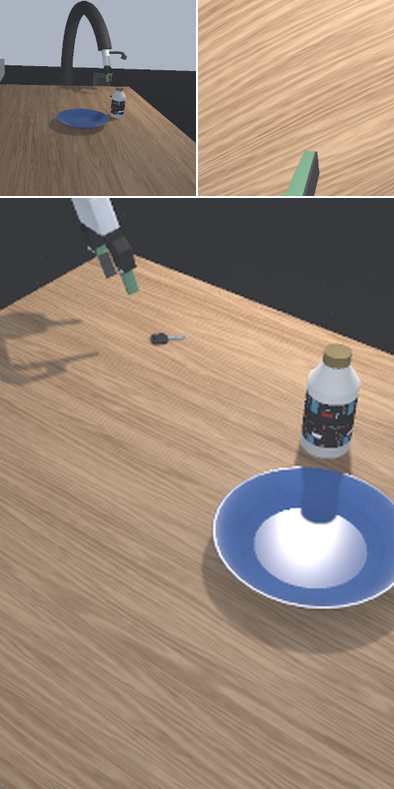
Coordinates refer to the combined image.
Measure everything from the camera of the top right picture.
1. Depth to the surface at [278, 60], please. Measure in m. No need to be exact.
0.19 m
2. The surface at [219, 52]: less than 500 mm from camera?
yes
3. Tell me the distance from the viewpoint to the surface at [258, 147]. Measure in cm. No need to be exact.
20 cm
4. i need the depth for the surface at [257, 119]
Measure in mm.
199 mm
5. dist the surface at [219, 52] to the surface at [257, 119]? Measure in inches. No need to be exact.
2 in
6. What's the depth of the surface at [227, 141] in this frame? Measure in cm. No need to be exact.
20 cm
